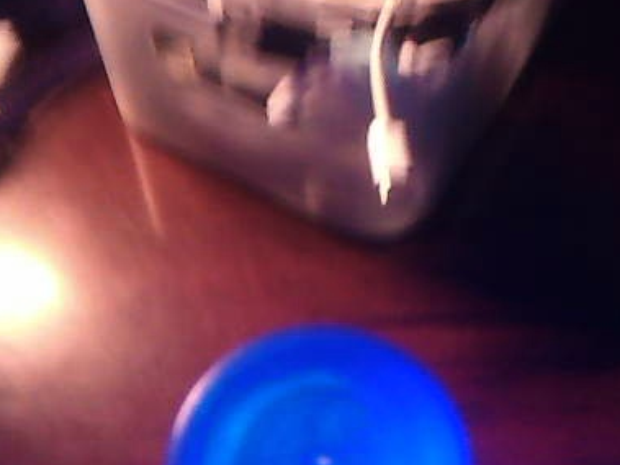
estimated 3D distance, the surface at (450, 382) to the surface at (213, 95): 13.2 centimetres
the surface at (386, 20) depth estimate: 22.4 centimetres
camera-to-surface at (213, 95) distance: 27.1 centimetres
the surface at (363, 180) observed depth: 26.4 centimetres
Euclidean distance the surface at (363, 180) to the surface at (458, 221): 5.4 centimetres
